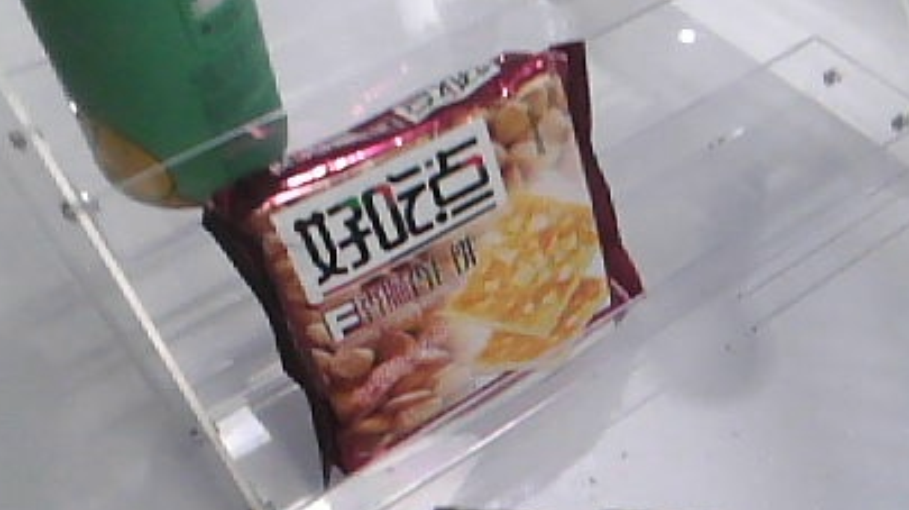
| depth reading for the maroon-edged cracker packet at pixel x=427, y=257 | 376 millimetres |
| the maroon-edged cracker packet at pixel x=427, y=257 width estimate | 135 millimetres |
